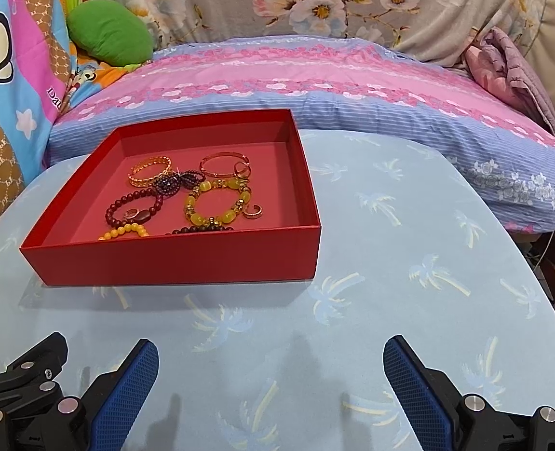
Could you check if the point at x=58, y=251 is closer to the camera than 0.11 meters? No
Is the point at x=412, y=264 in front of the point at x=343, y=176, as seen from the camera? Yes
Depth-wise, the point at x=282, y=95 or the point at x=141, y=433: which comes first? The point at x=141, y=433
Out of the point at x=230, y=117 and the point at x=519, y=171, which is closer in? The point at x=230, y=117
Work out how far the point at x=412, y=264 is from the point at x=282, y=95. Approx. 0.358 meters
